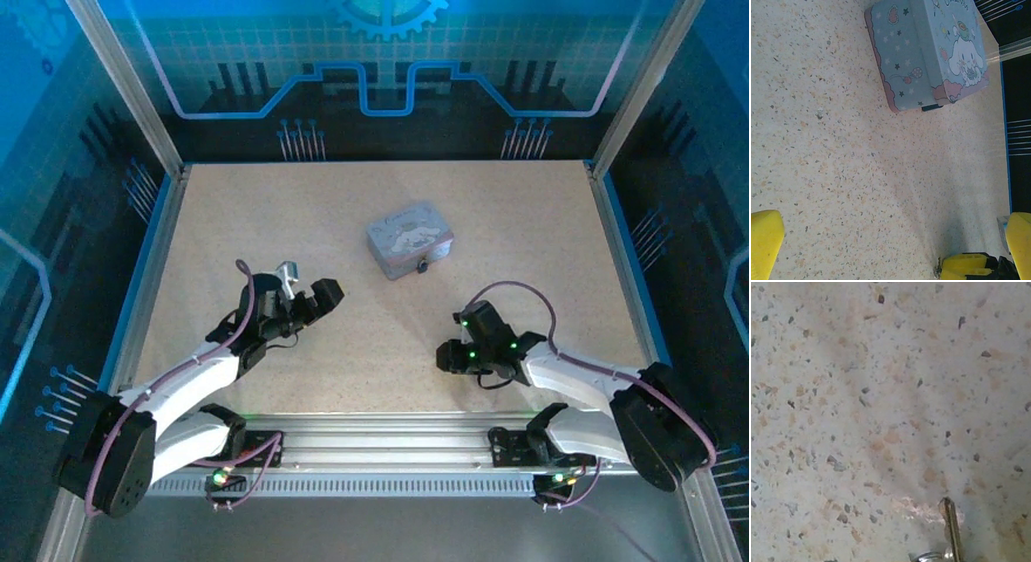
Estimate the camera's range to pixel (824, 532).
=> 12.4 cm
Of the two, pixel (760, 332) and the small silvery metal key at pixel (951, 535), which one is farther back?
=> pixel (760, 332)
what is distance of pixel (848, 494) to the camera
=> 11.7 cm
